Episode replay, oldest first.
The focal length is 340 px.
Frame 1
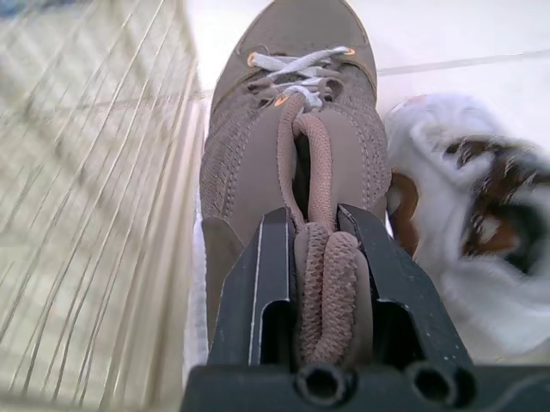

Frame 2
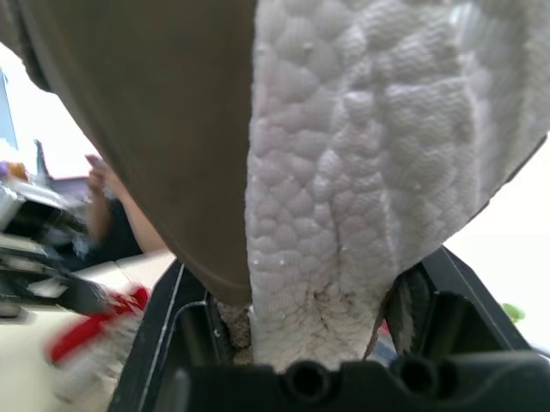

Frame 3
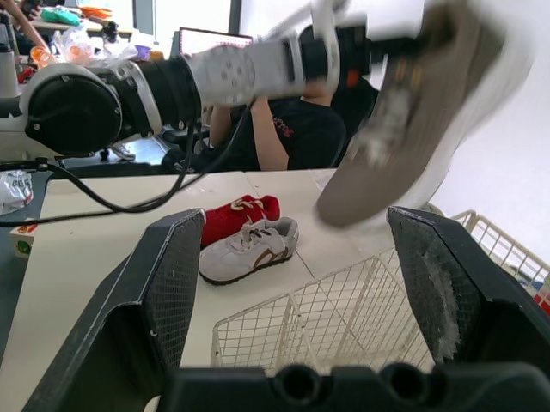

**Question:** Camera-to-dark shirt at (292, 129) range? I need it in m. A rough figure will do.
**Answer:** Depth: 1.03 meters.

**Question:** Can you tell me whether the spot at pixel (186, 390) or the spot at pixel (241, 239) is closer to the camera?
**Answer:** The closer one is the spot at pixel (186, 390).

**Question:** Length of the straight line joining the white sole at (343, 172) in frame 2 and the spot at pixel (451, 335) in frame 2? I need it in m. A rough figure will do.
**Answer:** Estimated: 0.04 meters.

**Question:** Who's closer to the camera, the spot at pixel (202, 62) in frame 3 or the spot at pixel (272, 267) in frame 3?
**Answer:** Pretty sure it's the spot at pixel (202, 62) in frame 3.

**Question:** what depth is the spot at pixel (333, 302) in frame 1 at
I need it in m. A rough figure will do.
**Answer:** I'd estimate 0.06 meters.

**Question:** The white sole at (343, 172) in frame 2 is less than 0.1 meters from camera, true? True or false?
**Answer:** True

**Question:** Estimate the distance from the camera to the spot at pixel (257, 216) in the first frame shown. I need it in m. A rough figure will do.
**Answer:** It's about 0.10 meters away.

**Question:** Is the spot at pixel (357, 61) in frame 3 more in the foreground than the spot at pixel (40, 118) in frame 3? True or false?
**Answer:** False

